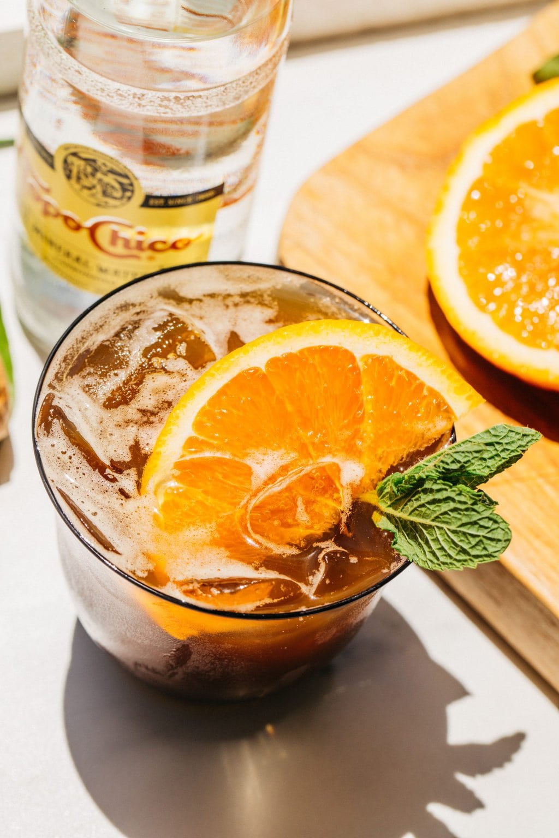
Which is more close to camera, the dark rim of glass or the bottle label?

dark rim of glass

Which is more close to camera, the surface at <224, 651> or the surface at <430, 301>?

surface at <224, 651>

Which is more close to camera, the amber cocktail or the surface at <85, 652>?

amber cocktail

Which is more close to camera, the surface at <367, 179> or the mint sprig at pixel <451, 502>?

mint sprig at pixel <451, 502>

